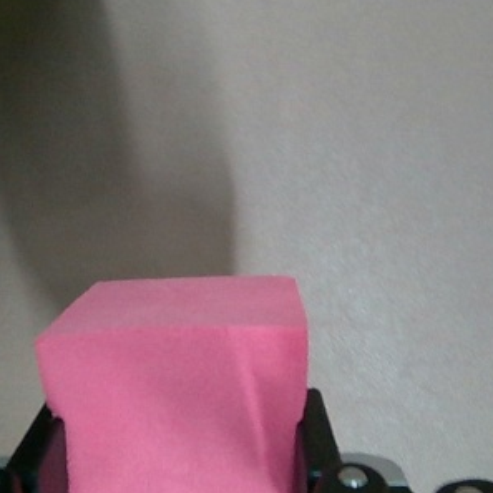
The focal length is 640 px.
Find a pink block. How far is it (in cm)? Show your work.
Location: (175, 379)
Edge pixels: (67, 428), (294, 428)
Size in the image = 294 - 67 = 227 px
Actual size ≈ 5.0 cm
Depth = focal length × actual size / size in the image = 640 × 5.0 / 227 = 14.1 cm
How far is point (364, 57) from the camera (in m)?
0.235
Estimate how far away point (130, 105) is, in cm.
23.3
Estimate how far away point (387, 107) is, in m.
0.238
